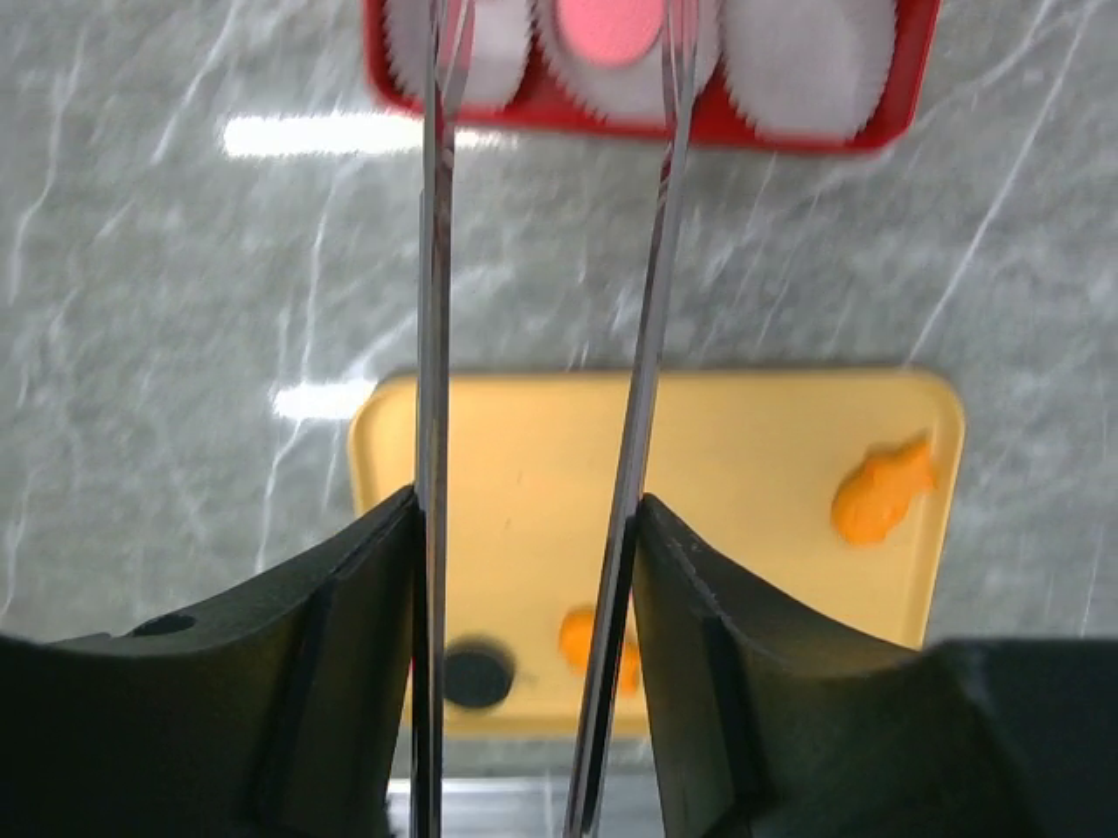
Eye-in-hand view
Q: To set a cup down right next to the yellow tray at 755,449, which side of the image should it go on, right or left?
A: right
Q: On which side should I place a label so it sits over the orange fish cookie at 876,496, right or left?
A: right
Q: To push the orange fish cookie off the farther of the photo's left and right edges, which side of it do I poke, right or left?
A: right
